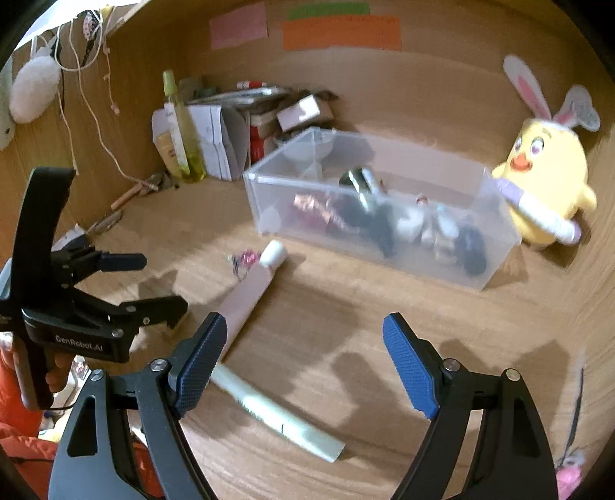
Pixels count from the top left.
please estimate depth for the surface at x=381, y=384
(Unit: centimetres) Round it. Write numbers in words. Fifteen centimetres
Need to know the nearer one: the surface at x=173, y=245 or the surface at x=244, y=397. The surface at x=244, y=397
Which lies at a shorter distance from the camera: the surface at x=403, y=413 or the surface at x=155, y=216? The surface at x=403, y=413
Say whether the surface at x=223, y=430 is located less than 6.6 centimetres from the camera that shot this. No
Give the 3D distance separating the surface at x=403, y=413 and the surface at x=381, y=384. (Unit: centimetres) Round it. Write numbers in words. Three centimetres
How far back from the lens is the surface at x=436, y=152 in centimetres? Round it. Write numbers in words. Twenty-five centimetres
